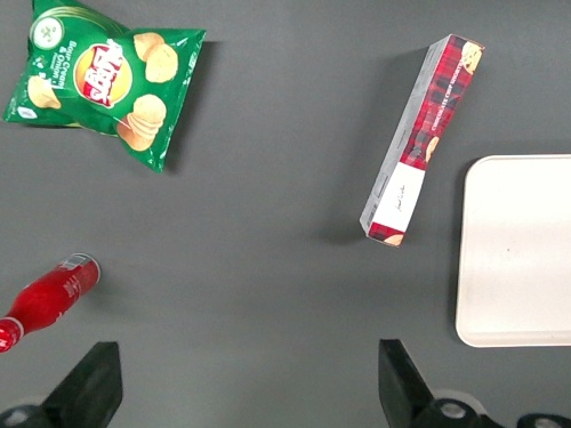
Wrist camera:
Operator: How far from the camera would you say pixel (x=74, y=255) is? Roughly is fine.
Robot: Approximately 598 mm.
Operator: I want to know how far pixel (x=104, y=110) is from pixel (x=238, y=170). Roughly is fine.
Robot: Approximately 177 mm.
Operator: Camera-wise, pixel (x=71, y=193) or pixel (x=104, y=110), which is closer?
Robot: Pixel (x=104, y=110).
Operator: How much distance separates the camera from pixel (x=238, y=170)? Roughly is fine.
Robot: Approximately 577 mm.
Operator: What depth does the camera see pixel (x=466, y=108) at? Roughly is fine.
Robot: Approximately 564 mm.
